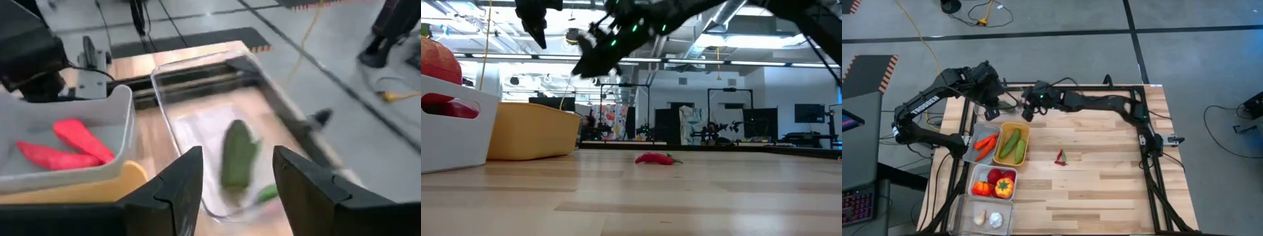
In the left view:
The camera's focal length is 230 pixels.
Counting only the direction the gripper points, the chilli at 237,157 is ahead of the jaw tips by 6.7 in.
